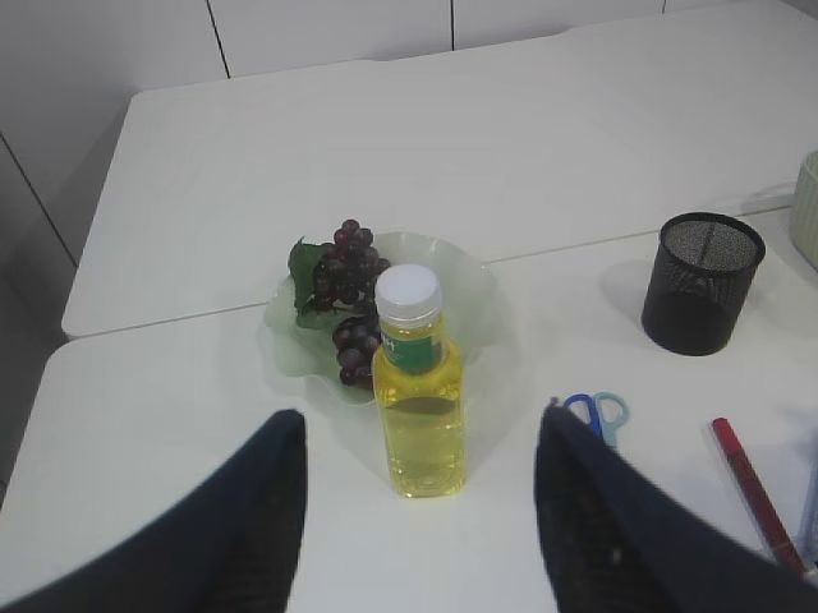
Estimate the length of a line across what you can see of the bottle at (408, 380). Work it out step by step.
Physical span: about 5.8 cm
Edge pixels: (373, 383), (461, 377)
Span in the image = sqrt((461 - 373)^2 + (383 - 377)^2) = 88 px
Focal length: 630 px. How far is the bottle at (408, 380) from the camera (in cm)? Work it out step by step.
Distance = focal length * physical span / span in the image = 630 * 5.8 / 88 = 41.5 cm
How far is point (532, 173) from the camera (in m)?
0.810
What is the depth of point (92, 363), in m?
0.625
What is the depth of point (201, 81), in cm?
108.3
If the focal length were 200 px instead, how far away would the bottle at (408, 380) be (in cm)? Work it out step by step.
Distance = focal length * physical span / span in the image = 200 * 5.8 / 88 = 13.2 cm
